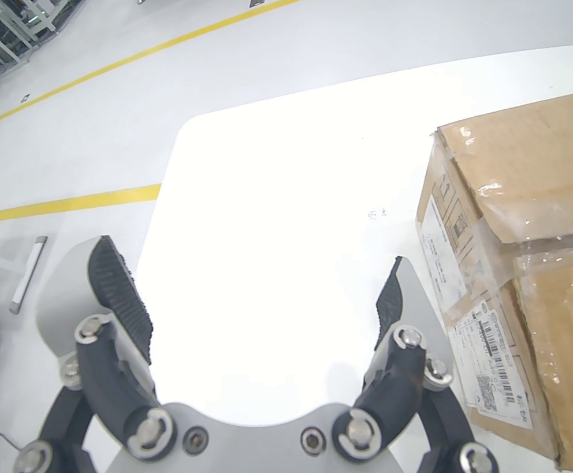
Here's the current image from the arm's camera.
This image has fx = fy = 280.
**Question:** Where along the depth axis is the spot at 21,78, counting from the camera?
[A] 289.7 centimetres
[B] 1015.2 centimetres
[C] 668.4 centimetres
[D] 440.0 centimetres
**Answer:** A

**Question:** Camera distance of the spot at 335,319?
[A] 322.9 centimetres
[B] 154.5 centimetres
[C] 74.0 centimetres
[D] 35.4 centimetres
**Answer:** D

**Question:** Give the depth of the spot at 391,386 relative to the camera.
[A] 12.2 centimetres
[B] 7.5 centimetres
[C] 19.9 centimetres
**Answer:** B

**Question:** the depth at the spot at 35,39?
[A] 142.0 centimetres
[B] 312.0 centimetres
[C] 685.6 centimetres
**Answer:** B

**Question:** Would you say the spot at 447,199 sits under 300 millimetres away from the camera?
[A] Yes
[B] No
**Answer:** A

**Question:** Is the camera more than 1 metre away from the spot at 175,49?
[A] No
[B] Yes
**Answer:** B

